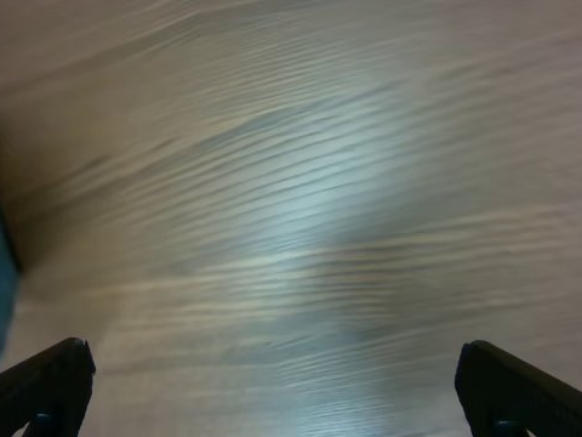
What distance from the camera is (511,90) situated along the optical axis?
31.0cm

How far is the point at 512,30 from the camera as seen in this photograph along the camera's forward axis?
1.012 feet

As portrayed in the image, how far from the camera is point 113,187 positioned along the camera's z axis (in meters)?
0.356

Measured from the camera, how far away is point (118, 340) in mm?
358

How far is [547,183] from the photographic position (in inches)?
12.11

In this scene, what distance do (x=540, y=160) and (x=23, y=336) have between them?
48.5cm

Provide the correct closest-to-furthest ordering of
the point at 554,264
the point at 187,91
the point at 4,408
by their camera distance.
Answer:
the point at 4,408
the point at 554,264
the point at 187,91

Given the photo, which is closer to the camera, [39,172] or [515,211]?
[515,211]

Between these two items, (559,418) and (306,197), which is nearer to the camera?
(559,418)

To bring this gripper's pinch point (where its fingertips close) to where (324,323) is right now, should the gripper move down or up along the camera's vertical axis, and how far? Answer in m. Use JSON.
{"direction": "down", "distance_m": 0.054}

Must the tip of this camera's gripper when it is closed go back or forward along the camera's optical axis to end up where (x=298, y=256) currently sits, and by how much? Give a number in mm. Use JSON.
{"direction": "forward", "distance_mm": 240}

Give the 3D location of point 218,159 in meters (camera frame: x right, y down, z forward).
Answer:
(-0.063, -0.052, 0.342)

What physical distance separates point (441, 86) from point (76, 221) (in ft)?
1.124

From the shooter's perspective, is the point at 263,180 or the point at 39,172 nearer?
the point at 263,180

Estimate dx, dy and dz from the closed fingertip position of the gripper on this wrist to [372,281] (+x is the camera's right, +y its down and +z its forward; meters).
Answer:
(0.071, 0.017, 0.232)

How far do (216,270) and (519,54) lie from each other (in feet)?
0.982

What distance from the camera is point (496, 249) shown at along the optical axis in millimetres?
314

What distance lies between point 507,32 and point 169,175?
0.299 metres

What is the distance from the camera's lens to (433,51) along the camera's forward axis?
0.317 m

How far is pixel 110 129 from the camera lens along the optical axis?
35.5 centimetres

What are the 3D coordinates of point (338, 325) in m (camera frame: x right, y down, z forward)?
(0.040, 0.090, 0.331)

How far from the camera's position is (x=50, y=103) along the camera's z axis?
36.3 cm

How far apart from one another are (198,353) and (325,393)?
11.6cm

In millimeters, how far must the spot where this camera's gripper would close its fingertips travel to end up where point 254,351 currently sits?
261

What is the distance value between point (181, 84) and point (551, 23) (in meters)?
0.300

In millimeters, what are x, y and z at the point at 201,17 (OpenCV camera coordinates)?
(-79, -177, 341)

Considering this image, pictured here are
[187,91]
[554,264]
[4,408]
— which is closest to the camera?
[4,408]
